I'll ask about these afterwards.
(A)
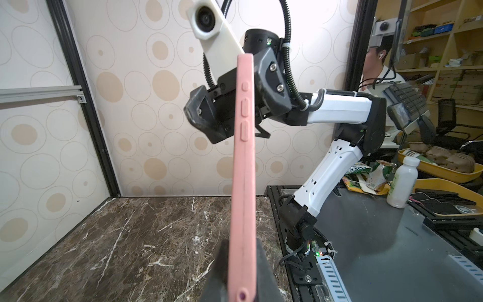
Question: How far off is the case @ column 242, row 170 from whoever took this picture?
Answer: 7.8 centimetres

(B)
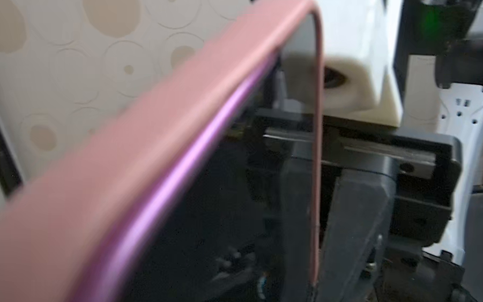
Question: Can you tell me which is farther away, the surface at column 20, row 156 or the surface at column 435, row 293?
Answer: the surface at column 20, row 156

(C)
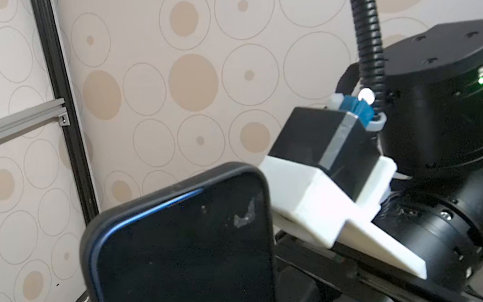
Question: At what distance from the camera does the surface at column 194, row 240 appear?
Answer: 12.8 centimetres

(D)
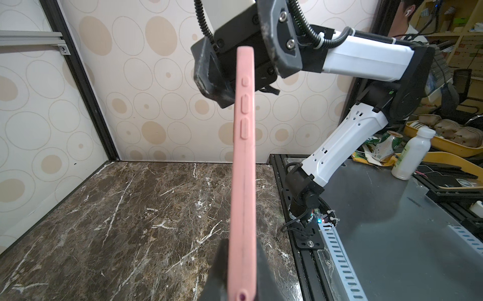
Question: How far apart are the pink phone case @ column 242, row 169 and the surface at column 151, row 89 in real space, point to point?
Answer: 70.6 centimetres

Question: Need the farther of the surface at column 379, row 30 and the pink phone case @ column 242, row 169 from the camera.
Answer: the surface at column 379, row 30

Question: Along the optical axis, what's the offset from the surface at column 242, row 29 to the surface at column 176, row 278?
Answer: 20.4 centimetres

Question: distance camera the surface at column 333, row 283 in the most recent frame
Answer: 36.5 centimetres

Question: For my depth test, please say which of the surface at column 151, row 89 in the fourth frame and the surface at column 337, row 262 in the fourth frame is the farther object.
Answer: the surface at column 151, row 89 in the fourth frame

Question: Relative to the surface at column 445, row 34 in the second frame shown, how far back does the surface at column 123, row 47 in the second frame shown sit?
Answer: 46.9 centimetres

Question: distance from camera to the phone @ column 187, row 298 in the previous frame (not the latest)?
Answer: 13.0 centimetres

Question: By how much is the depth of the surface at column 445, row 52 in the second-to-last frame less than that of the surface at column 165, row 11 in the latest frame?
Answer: 31.8 centimetres

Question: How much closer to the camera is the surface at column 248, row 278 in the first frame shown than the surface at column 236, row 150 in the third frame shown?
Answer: 69.4 centimetres

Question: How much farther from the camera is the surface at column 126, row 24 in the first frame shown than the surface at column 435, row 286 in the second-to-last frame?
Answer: 41.0 centimetres

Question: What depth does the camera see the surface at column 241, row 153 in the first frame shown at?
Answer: 8.1 centimetres

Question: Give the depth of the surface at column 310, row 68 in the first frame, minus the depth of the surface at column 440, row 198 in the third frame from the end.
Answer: 47.6 centimetres

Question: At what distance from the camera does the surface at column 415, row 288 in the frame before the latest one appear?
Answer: 18.7 centimetres

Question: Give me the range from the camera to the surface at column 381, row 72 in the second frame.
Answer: 9.0 centimetres

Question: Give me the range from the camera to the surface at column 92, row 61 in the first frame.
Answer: 63.5 centimetres

